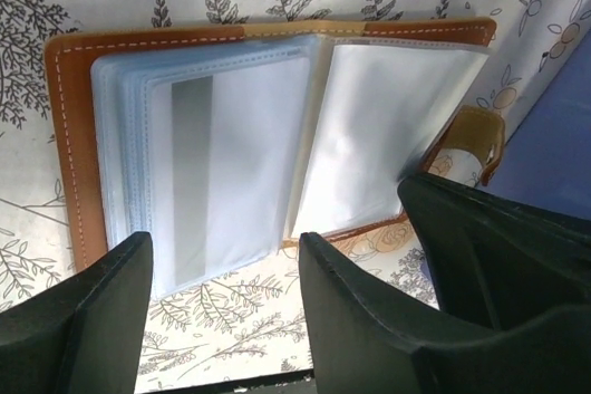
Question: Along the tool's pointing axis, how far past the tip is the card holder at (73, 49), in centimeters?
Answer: 2.7

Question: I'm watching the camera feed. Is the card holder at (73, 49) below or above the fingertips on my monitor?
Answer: above

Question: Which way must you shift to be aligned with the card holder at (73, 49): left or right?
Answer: left

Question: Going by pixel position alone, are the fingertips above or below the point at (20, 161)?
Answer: below

